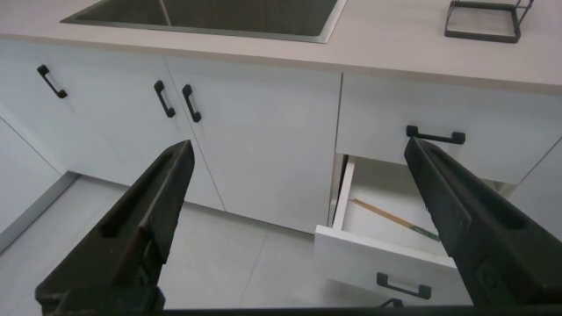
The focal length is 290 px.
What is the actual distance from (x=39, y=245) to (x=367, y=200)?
127.2 cm

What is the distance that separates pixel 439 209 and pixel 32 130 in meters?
1.354

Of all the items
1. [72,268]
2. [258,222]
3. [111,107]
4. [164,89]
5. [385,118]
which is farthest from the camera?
[258,222]

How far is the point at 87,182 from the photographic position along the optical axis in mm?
1332

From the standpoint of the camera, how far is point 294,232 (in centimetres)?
110.6

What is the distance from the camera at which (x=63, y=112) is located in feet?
2.971

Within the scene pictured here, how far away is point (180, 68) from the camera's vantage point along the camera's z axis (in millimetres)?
628

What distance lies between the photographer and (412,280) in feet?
1.851

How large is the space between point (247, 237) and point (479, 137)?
83.0 cm

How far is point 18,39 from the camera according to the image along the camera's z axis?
2.324 ft

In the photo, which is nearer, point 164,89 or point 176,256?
point 164,89

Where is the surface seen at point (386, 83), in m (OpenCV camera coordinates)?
(0.192, -0.134, 0.506)

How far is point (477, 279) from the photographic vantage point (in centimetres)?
8.5

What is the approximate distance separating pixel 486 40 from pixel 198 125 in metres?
0.650

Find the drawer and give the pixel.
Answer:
(370, 237)

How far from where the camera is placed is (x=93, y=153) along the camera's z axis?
104.2 cm

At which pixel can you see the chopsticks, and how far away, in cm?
(395, 219), 73.5 cm

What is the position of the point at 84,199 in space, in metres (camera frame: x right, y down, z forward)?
(-0.851, 0.176, 1.270)

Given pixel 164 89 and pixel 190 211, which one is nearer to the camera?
pixel 164 89
